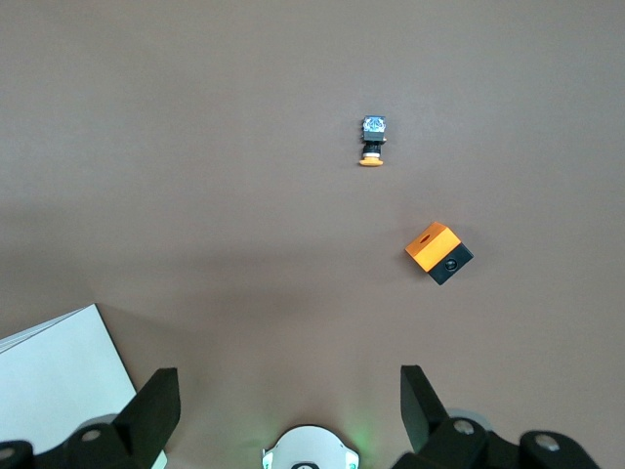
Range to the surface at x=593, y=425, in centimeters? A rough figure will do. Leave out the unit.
70
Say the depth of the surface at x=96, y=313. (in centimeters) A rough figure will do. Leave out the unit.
70
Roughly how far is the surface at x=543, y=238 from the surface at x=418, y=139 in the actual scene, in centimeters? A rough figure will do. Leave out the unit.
28
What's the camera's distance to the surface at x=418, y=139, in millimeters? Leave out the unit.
632
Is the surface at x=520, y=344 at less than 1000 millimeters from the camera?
Yes.
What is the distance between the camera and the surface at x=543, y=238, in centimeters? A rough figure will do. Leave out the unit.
65
